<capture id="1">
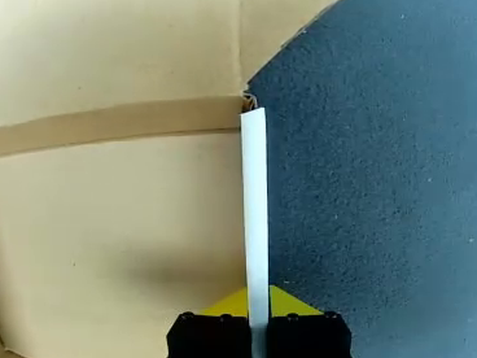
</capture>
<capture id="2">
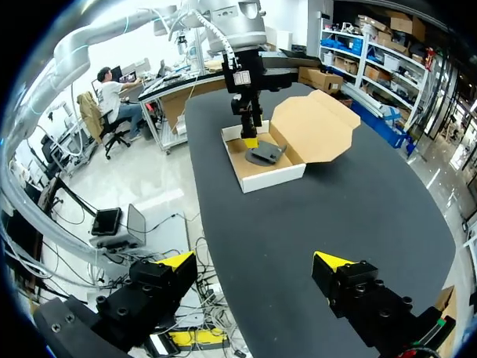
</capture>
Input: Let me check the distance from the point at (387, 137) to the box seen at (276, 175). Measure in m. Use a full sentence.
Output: The actual distance between the point at (387, 137) and the box seen at (276, 175) is close to 2.402 meters.
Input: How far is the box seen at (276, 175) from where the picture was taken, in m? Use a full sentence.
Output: The range from the camera to the box seen at (276, 175) is 0.332 meters.
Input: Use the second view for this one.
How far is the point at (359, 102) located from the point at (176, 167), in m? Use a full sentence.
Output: distance from the point at (359, 102) to the point at (176, 167) is roughly 2.690 meters
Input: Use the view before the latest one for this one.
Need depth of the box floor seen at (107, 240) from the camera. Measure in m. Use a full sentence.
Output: Relative to the camera, the box floor seen at (107, 240) sits at a depth of 0.097 meters.
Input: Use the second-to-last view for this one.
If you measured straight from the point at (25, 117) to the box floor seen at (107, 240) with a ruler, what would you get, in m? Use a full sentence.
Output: The 3D distance between the point at (25, 117) and the box floor seen at (107, 240) comes to 0.073 meters.
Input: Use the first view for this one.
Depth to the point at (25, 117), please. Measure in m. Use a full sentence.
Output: Relative to the camera, the point at (25, 117) sits at a depth of 0.098 meters.
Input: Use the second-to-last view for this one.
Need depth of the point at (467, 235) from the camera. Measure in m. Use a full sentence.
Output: The point at (467, 235) appears at a camera distance of 0.099 meters.
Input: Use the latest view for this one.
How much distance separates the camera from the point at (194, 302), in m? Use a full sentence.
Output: The point at (194, 302) has a depth from the camera of 0.699 meters.
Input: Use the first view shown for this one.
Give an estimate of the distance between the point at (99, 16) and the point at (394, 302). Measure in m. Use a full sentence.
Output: The point at (99, 16) and the point at (394, 302) are 0.187 meters apart.
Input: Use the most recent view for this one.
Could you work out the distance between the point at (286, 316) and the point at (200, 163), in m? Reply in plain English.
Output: Straight-line distance, the point at (286, 316) to the point at (200, 163): 0.388 meters.
